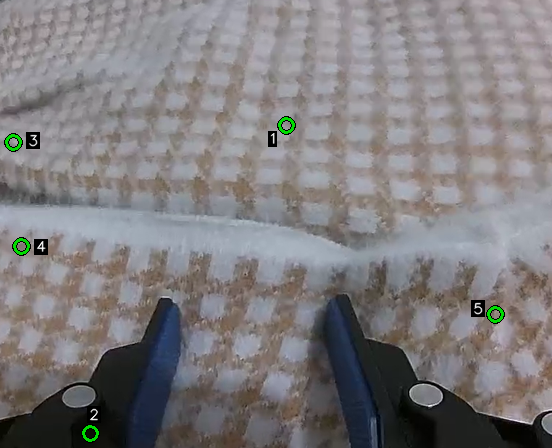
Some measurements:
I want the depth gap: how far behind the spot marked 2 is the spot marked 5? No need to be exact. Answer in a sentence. The extra depth of the spot marked 5 over the spot marked 2 is 3 centimeters.
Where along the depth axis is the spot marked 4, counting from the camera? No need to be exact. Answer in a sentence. The spot marked 4 sits 14 centimeters from the camera.
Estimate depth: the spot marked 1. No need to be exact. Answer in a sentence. The distance between the lens and the spot marked 1 is 14 centimeters.
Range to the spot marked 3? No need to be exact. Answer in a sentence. The picture puts the spot marked 3 at a depth of 17 centimeters.
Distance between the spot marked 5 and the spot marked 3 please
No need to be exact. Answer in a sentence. The estimated distance from the spot marked 3 to the spot marked 5 is 19 centimeters.
